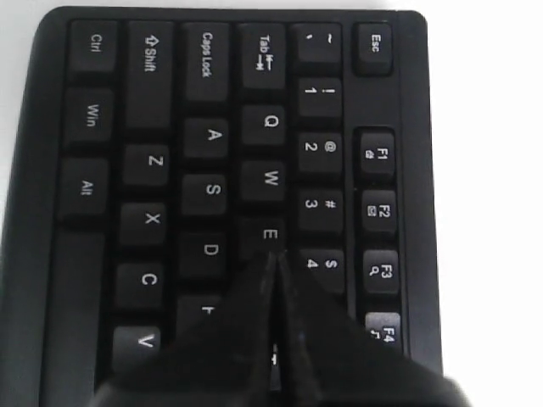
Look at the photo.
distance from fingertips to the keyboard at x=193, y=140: 2.3 inches
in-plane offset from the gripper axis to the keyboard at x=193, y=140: left by 1.1 inches; up by 1.6 inches
